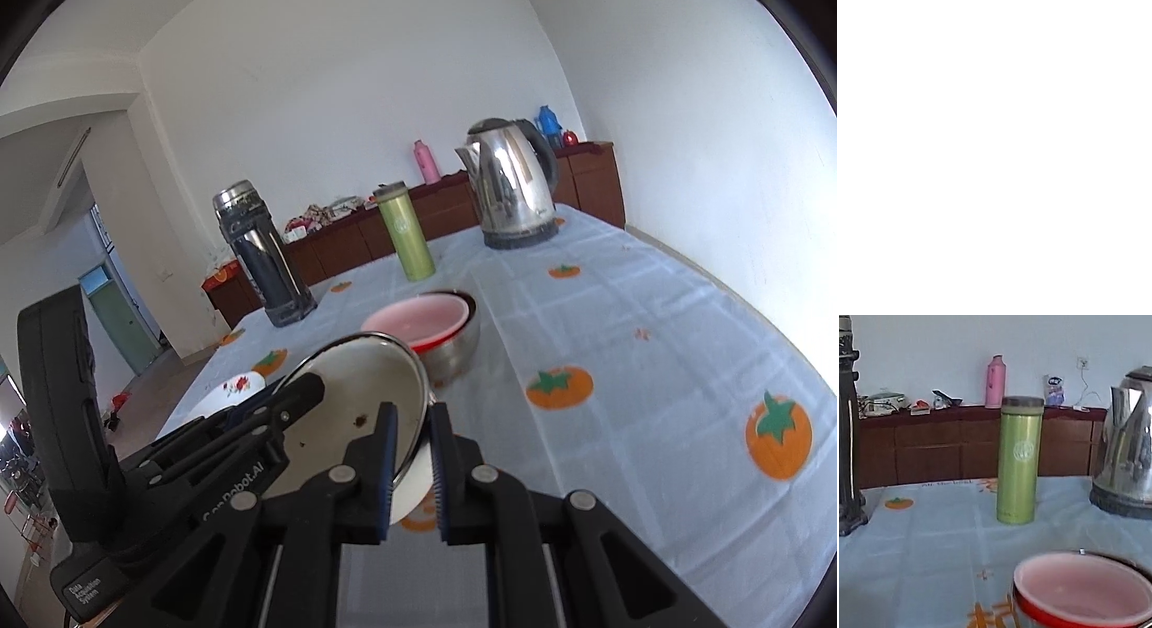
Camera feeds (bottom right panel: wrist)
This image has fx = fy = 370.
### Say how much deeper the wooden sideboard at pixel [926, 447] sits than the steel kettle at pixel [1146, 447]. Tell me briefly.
That's about 166.7 centimetres.

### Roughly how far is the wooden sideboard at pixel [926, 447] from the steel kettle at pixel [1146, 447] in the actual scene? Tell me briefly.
Somewhere around 179.8 centimetres.

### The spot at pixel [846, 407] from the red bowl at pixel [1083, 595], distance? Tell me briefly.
Just about 40.4 centimetres.

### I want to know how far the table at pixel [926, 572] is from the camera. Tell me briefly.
Roughly 41.7 centimetres from the viewpoint.

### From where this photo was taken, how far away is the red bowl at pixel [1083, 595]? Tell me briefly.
I'd say 29.6 centimetres.

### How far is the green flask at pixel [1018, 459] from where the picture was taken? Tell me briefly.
About 51.6 centimetres.

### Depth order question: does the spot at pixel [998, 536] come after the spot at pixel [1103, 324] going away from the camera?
No

